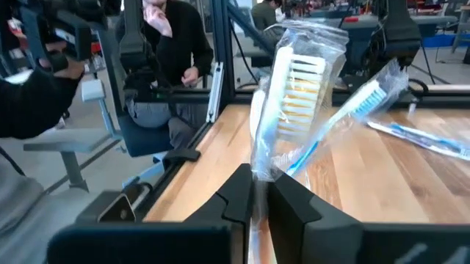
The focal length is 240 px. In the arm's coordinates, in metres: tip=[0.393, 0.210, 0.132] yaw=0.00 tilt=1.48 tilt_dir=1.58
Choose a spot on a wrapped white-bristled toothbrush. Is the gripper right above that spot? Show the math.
Wrapped white-bristled toothbrush: at (282, 103)
Where the gripper would land: below the picture
Offset right in the picture ≈ 0.011 m
Offset up in the picture ≈ -0.006 m, after correcting for the viewing angle (in raw pixels, the point is above the landing spot)
Picture right, in the arm's axes = (cos(yaw), sin(yaw)) = (cos(0.00), sin(0.00)) = (1.000, 0.000)
Picture up, in the arm's axes = (-sin(yaw), cos(yaw)) = (0.000, 1.000)
Move = offset right * picture right + offset up * picture up = 0.011 * (1.000, 0.000) + (-0.006) * (0.000, 1.000) = (0.011, -0.006) m
New position = tip + move = (0.393, 0.210) + (0.011, -0.006) = (0.404, 0.204) m
Distance to move = sqrt(0.011^2 + (-0.006)^2) = 0.013 m
Lined up (within 0.02 m)? 0.013 < 0.02, so yes
